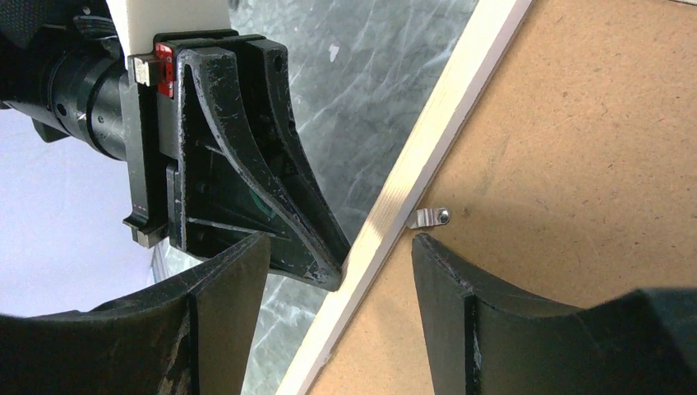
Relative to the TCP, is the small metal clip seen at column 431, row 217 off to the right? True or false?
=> true
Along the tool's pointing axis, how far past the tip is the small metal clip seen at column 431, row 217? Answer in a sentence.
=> Ignoring sideways offset, the small metal clip seen at column 431, row 217 is ahead of the fingertips along the tool axis by 0.3in.
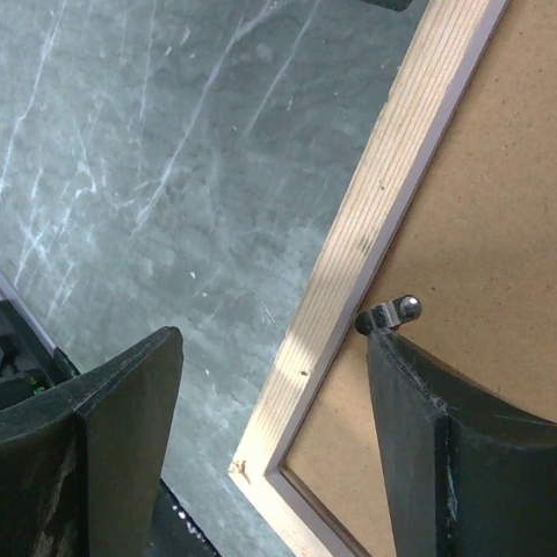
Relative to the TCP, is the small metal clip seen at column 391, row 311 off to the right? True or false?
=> true
